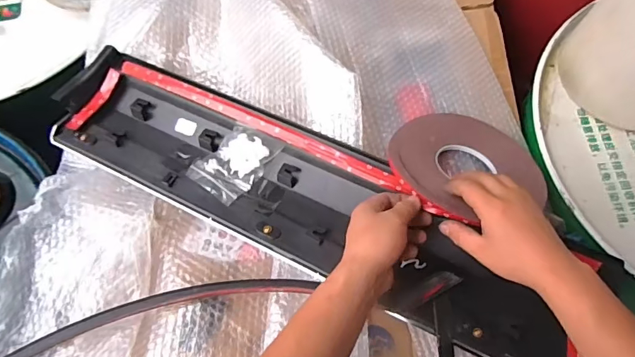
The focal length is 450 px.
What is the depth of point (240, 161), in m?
0.569
